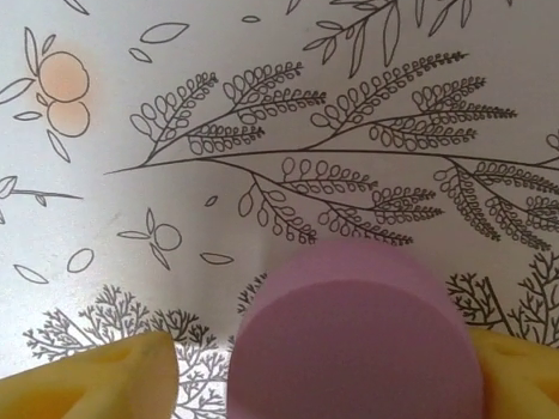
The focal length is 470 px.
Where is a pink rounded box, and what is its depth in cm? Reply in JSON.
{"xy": [356, 368], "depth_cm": 6.9}
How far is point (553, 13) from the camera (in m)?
0.08
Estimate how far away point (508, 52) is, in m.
0.08
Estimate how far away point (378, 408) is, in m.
0.07
